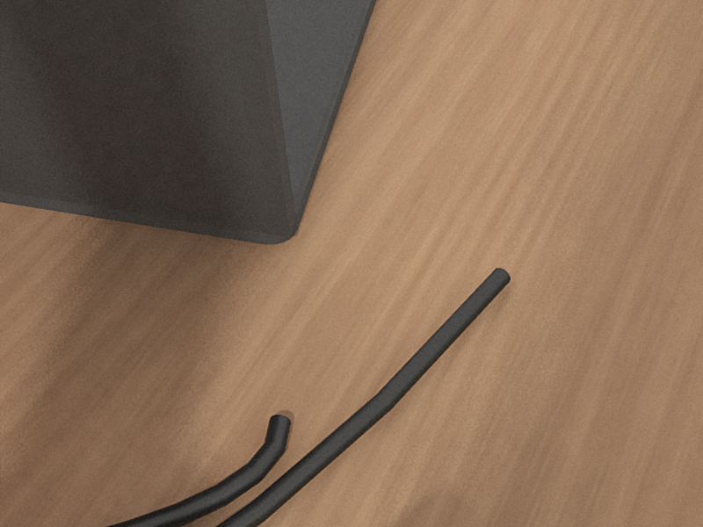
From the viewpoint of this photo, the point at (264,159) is 341 mm away.
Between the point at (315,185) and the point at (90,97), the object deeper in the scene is the point at (315,185).
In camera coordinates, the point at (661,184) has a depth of 411 mm.
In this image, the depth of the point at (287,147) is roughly 404 mm.
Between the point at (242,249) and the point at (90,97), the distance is 79 mm.
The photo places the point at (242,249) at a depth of 385 mm.
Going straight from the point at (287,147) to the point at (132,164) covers 65 mm.
